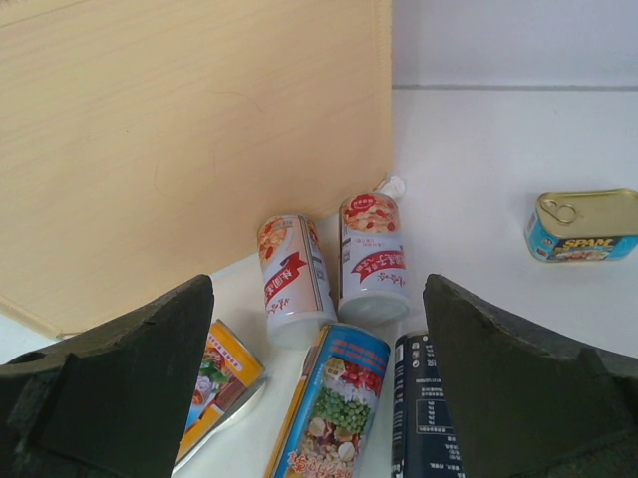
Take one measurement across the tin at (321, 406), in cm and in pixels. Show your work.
True span ≈ 6.2 cm
Edges: (293, 396), (371, 424)
Span in pixels = √((371 − 293)² + (424 − 396)²) = 83 px
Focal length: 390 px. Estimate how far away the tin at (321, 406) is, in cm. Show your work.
Distance = focal length × true span / span in pixels = 390 × 6.2 / 83 = 29.1 cm
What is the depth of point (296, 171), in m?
0.39
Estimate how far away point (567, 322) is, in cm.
36.0
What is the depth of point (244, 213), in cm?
39.3
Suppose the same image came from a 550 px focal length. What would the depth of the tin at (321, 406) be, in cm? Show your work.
Distance = focal length × true span / span in pixels = 550 × 6.2 / 83 = 41.1 cm
